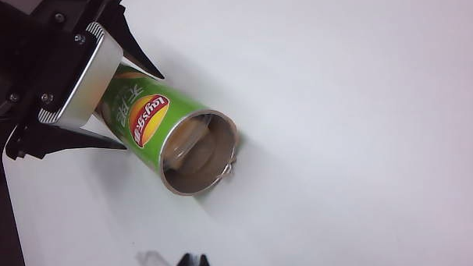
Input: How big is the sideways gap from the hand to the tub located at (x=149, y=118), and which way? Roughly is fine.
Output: 5 centimeters left
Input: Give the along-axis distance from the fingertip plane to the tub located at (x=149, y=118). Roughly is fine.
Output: Approximately 16 centimeters
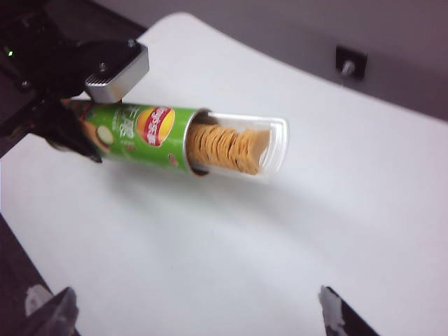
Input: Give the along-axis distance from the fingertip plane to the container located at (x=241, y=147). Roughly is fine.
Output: Approximately 17 centimeters
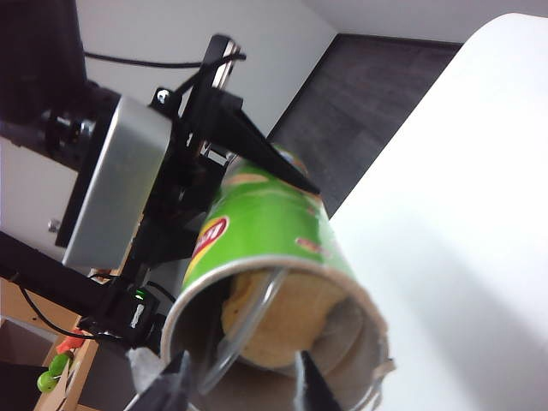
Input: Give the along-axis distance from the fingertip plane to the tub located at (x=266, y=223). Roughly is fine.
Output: Approximately 6 centimeters
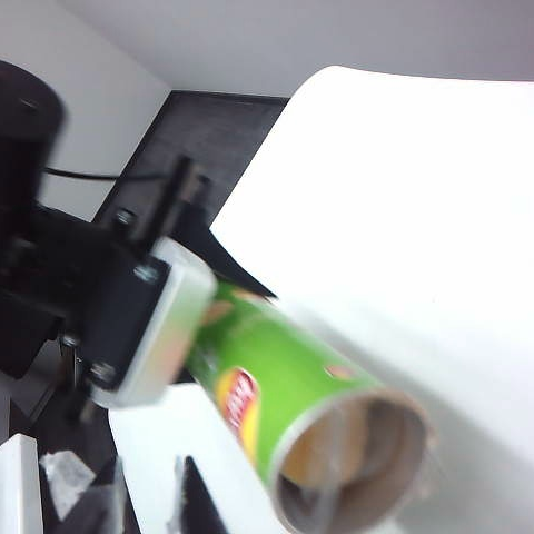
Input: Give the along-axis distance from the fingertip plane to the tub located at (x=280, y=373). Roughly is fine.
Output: Approximately 10 centimeters
